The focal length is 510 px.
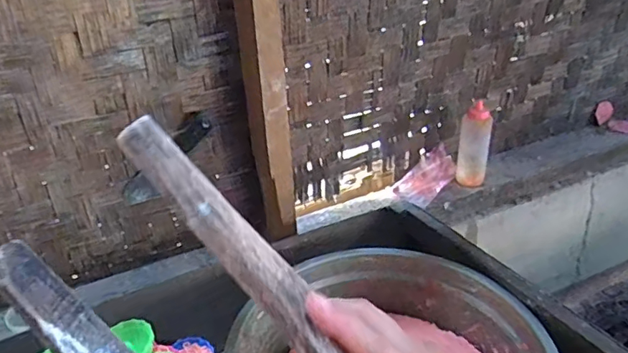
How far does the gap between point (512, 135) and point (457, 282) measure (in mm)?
564

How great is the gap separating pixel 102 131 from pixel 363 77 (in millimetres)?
483

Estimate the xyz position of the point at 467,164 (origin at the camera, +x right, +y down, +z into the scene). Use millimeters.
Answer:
(334, -26, 1105)

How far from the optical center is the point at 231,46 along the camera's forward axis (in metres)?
0.805

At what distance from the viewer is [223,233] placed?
0.752 feet

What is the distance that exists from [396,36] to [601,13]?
548 mm

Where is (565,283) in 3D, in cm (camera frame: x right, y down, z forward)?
(67.6, 28.6, 136.5)

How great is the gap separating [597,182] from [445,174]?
43.5 cm

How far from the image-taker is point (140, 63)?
2.481 feet

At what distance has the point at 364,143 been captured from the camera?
1.056 meters

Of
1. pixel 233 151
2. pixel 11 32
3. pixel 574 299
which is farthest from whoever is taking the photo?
pixel 574 299

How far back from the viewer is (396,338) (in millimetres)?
276

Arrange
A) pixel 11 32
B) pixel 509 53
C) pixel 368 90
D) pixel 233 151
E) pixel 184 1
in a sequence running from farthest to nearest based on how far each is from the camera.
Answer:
pixel 509 53 → pixel 368 90 → pixel 233 151 → pixel 184 1 → pixel 11 32

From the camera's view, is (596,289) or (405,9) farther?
(596,289)

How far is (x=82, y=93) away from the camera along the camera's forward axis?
0.735 meters

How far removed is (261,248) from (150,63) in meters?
0.601

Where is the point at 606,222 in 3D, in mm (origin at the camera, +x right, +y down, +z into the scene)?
(792, 123, 1378)

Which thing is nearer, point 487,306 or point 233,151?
point 487,306

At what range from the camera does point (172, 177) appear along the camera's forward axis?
22.3 centimetres

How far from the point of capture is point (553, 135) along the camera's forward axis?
1277mm

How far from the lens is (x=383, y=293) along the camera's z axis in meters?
0.852

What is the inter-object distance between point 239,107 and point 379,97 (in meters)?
0.305
